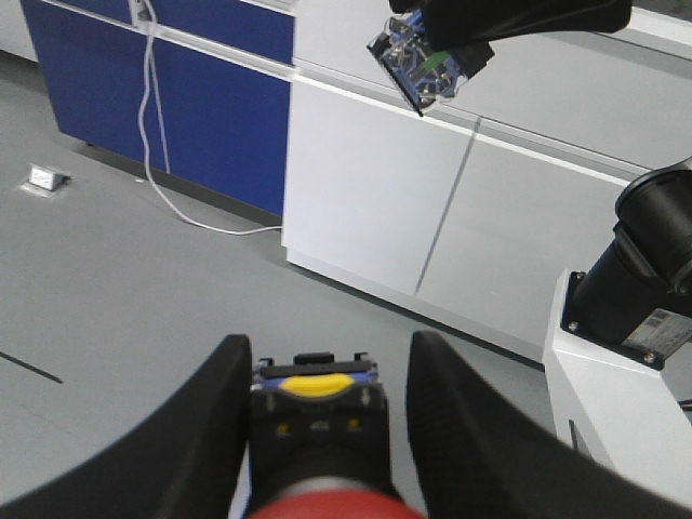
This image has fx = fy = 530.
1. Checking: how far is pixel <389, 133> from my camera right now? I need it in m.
1.023 meters
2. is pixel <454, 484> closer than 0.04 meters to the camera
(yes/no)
no
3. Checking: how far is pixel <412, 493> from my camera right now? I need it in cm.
110.0 centimeters
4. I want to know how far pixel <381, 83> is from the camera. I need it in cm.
96.3 centimeters
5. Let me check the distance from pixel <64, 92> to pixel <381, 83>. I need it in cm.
100.9 centimeters
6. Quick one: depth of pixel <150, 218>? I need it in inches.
60.7 inches
